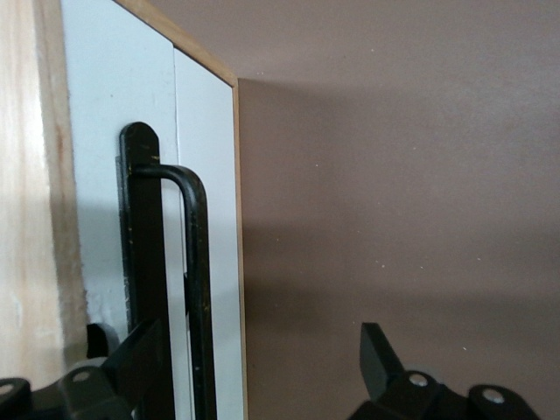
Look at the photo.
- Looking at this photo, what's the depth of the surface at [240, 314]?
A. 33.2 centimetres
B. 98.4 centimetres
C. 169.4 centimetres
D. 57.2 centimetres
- A.
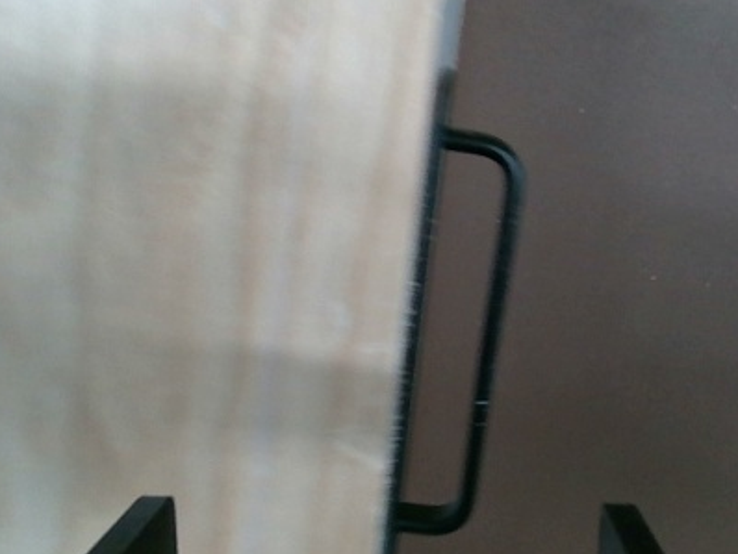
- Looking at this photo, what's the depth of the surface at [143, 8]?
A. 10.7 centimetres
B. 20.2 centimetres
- B.
